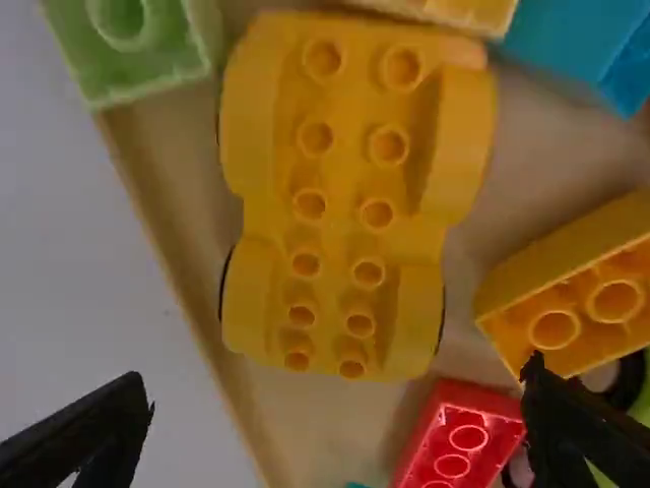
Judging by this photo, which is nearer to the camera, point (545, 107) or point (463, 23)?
point (463, 23)

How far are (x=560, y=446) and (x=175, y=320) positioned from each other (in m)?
0.133

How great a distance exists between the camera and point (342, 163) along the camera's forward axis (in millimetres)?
94

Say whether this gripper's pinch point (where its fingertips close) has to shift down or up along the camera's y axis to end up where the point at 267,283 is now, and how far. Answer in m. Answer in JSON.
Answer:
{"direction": "up", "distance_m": 0.025}

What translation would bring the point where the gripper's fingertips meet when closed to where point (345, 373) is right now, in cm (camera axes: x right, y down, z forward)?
(0.3, 0.3, 2.2)

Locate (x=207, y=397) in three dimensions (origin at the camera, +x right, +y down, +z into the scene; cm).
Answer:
(-5.5, 6.5, 17.3)

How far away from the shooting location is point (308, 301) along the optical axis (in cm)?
10.9

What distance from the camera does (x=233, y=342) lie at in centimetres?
11.2

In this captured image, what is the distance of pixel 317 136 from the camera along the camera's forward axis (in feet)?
0.300

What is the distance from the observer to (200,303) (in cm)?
14.0

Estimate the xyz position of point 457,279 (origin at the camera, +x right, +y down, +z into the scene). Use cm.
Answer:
(4.0, 1.0, 12.9)

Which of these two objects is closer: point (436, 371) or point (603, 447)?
point (603, 447)

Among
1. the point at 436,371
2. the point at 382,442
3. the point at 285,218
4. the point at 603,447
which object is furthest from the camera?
the point at 382,442

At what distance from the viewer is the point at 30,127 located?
0.127 meters

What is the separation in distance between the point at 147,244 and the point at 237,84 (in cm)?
8.1

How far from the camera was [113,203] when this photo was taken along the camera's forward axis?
0.136 m

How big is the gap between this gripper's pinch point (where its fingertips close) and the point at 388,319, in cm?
2.3

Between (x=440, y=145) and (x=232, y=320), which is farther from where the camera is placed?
(x=232, y=320)

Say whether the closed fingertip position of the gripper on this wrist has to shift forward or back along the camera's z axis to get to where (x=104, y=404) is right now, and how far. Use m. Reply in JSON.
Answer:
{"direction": "back", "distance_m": 0.017}

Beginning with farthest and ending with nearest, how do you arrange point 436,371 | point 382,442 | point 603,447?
point 382,442 > point 436,371 > point 603,447

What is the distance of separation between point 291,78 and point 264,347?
0.229 ft

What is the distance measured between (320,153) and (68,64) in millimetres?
61

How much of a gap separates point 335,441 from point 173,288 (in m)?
0.095

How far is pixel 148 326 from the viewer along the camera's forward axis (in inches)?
6.25

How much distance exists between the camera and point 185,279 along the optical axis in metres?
0.135

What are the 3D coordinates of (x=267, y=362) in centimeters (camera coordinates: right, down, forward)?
(-2.0, 3.4, 11.7)

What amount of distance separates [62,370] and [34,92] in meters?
0.120
